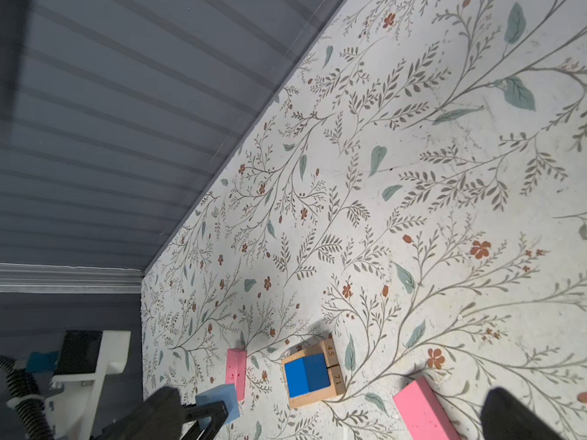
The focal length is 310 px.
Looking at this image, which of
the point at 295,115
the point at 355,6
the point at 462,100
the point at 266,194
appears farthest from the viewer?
the point at 266,194

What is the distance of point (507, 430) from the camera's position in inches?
2.93

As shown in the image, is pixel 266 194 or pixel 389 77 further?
pixel 266 194

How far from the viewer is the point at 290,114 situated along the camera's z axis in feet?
1.458

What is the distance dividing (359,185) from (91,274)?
2.567 ft

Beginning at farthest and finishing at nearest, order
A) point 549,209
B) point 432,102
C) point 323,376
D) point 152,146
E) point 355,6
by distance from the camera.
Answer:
1. point 152,146
2. point 355,6
3. point 323,376
4. point 432,102
5. point 549,209

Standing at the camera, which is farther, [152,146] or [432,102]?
[152,146]

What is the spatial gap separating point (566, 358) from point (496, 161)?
0.134 meters

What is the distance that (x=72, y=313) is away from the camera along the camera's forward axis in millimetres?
796

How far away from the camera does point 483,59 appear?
0.787ft

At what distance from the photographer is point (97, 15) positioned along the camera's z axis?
39.2 cm

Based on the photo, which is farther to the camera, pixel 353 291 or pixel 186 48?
pixel 186 48

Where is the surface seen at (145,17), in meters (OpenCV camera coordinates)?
(-0.173, -0.227, 0.402)

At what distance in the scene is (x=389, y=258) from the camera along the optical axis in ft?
0.928

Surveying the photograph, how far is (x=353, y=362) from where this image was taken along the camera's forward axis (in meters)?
0.299

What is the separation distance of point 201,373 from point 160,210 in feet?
1.133

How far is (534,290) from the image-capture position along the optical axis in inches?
7.44

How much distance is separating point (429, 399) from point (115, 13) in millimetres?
500

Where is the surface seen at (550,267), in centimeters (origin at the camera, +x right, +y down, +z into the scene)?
(17.1, 2.9, 18.4)

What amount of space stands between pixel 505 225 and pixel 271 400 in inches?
12.91

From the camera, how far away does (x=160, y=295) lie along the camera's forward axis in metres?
0.734

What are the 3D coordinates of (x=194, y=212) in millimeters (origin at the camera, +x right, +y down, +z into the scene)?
(-191, -13, 647)

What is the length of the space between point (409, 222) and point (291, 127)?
9.15 inches
